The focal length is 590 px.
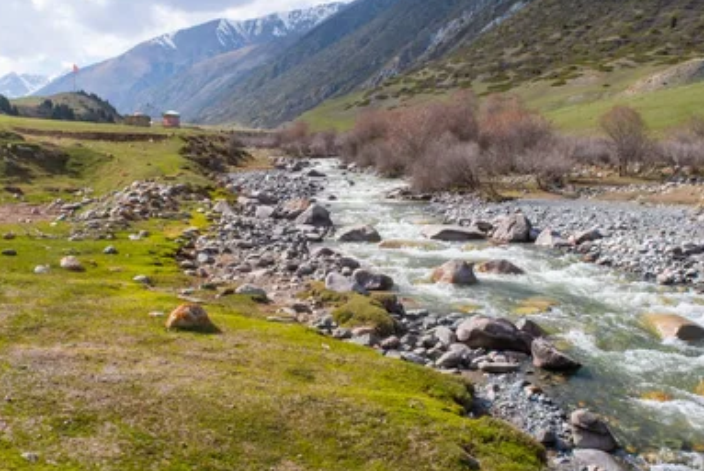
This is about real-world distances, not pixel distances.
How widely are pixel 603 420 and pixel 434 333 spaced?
21.4 ft

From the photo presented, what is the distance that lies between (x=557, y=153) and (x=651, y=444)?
5230 cm

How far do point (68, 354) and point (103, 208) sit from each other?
29.8 meters

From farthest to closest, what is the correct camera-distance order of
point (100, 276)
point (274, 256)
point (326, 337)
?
1. point (274, 256)
2. point (100, 276)
3. point (326, 337)

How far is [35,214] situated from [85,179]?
19.2 meters

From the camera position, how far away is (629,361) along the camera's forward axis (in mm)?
19211

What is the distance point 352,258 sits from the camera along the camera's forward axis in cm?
3166

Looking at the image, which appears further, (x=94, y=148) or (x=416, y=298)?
(x=94, y=148)

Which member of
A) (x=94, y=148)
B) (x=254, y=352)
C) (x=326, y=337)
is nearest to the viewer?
(x=254, y=352)

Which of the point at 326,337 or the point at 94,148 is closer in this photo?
the point at 326,337

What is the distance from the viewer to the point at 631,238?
34901mm

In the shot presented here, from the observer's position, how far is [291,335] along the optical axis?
18.4m

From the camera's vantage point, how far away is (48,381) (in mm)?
12594

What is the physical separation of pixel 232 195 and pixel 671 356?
152ft

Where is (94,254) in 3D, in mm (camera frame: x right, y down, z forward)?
(-12801, 963, 28406)

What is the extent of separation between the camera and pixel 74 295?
20320 millimetres

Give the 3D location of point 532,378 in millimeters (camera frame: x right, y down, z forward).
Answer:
(5256, 4181, 17645)

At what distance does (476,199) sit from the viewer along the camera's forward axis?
5672 centimetres

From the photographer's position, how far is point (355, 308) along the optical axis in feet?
71.9

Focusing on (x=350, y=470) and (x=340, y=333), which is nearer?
(x=350, y=470)

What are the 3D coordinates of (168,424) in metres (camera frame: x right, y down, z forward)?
(-3.60, 3.67, 11.30)

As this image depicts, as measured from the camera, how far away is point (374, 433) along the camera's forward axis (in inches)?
463

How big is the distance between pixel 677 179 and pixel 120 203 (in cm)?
5054
